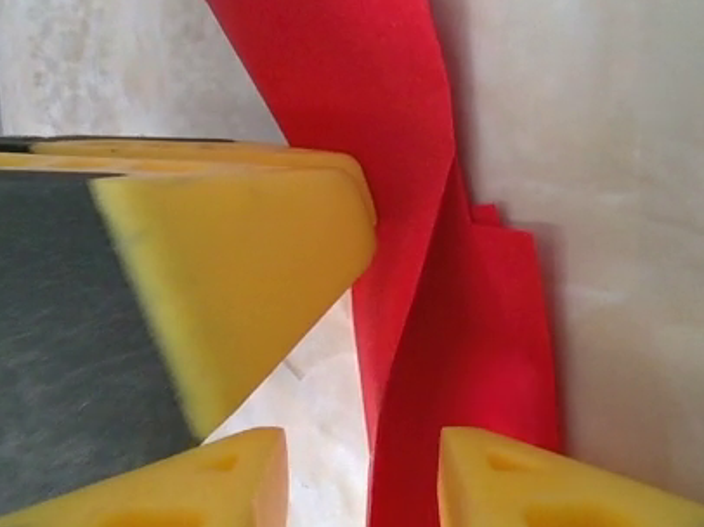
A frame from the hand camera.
Question: What distance is the paper at pixel (361, 39) from the robot's fingertips? No need to be exact.
Answer: Approx. 66 mm.

